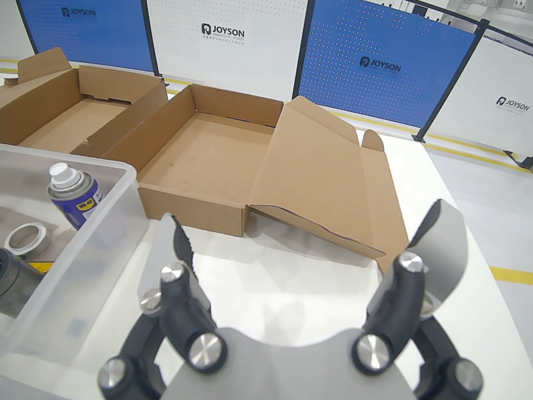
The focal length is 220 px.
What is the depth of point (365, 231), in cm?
34.7
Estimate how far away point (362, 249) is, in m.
0.281
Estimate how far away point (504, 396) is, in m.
0.227
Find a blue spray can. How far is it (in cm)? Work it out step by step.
Pixel: (74, 195)
Edge pixels: (57, 207), (86, 172)
Size in the image = sqrt((86 - 57)**2 + (207 - 172)**2) = 45 px
True size ~ 4.5 cm
Distance from the camera = focal length * true size / size in the image = 220 * 4.5 / 45 = 22.0 cm
